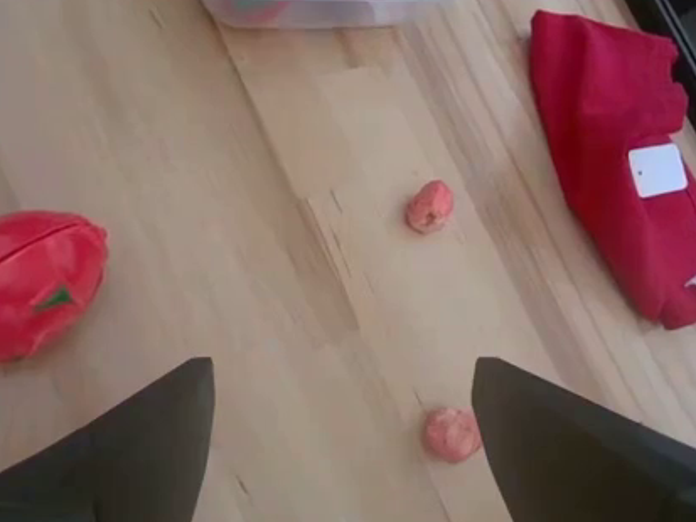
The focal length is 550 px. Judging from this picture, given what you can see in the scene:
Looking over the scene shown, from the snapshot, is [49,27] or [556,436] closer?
[556,436]

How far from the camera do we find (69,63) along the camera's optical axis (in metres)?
0.245

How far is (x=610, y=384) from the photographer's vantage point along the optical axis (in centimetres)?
35.6

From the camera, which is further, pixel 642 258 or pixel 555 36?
pixel 555 36

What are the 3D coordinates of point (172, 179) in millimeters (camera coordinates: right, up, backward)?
(-83, 39, -253)

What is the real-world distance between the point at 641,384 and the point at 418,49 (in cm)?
26.2

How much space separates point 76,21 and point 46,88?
4.1 centimetres

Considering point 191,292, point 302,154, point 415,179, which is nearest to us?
point 191,292

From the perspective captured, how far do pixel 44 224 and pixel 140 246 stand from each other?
0.056 m

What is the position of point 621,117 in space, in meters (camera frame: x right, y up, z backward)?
(0.170, 0.090, -0.361)

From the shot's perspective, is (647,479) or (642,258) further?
(642,258)

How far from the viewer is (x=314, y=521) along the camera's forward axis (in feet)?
0.782

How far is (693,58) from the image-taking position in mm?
488

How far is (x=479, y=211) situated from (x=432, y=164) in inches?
1.63

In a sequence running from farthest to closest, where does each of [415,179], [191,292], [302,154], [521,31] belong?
[521,31], [415,179], [302,154], [191,292]

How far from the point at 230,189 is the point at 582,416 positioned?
8.45 inches

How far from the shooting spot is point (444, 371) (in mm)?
297

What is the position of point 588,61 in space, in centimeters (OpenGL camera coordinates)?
(16.2, 13.5, -38.8)

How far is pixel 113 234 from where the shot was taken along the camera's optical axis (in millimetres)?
232

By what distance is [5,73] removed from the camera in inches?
9.03

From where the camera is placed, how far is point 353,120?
317 millimetres

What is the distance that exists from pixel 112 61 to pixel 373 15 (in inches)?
6.01

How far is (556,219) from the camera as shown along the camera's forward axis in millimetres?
377
